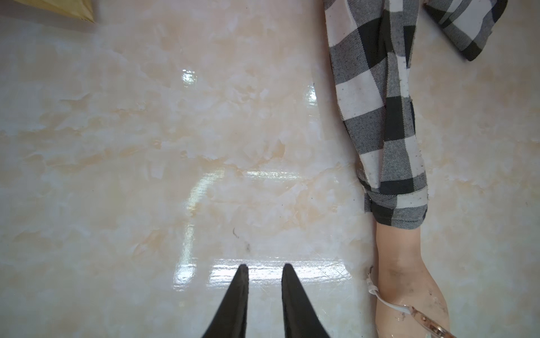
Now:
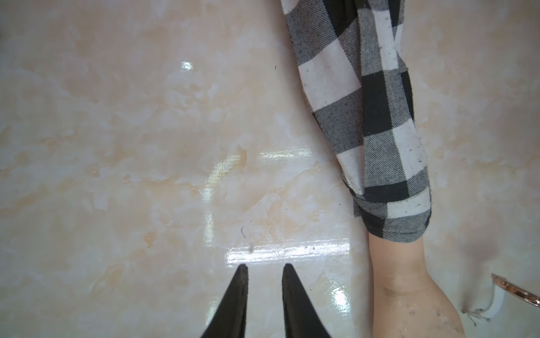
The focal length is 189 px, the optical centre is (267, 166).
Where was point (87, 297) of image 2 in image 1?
[127, 258]
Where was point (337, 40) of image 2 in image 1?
[369, 71]
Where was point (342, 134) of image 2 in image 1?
[365, 139]
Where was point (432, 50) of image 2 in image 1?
[426, 91]
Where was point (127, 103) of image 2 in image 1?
[194, 92]
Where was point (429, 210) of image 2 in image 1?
[426, 205]
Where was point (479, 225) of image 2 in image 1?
[457, 231]
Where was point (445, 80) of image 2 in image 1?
[434, 114]
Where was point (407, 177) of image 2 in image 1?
[414, 175]
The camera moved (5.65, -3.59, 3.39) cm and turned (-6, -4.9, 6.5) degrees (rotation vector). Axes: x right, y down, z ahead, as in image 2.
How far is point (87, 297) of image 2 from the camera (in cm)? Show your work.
Match in image 1: (127, 258)
Lens distortion: small, but non-square pixels can throw off triangulation
Depth: about 18.2 cm
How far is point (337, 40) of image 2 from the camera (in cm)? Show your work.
Match in image 1: (369, 71)
Lens distortion: small, but non-square pixels can throw off triangulation
Depth: about 14.0 cm
